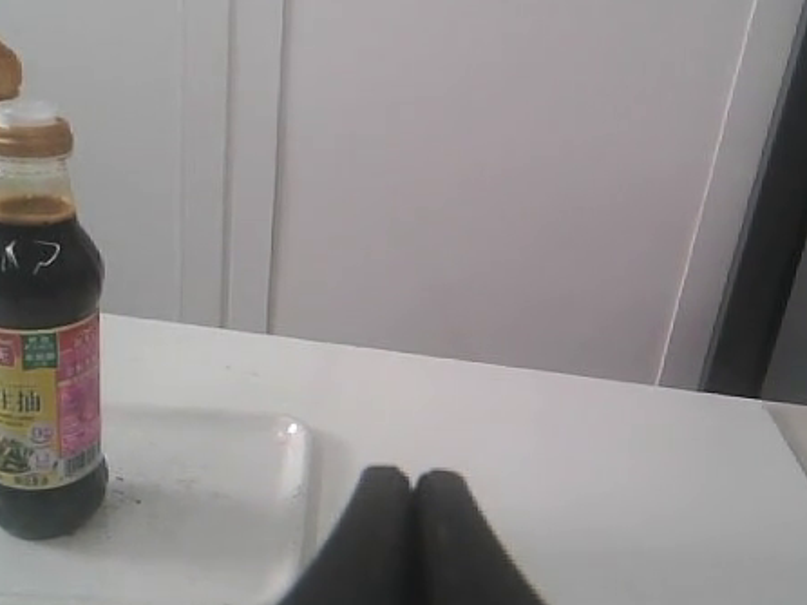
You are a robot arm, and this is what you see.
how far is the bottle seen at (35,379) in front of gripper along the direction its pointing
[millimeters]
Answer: 315 millimeters
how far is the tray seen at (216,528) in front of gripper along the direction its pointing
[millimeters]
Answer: 344 millimeters
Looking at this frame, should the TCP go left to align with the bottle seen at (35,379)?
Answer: yes
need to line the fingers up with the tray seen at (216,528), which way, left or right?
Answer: left
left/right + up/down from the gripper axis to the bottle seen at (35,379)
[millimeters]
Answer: 188 millimeters left, 126 millimeters down
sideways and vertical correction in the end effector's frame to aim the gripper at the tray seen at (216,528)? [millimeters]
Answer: 110 millimeters left, 237 millimeters down
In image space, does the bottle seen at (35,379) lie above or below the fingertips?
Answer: above
